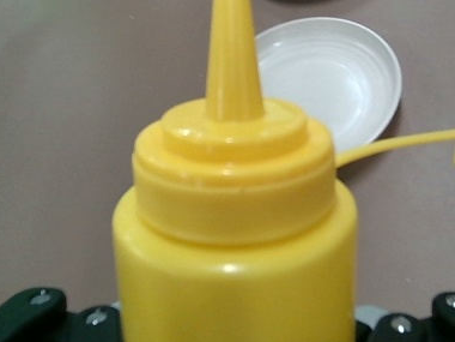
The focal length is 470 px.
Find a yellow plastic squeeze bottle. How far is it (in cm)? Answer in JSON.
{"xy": [236, 220], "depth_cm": 8.2}
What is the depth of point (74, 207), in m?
0.49
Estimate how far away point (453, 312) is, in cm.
10.1
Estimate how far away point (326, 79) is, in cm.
49.6
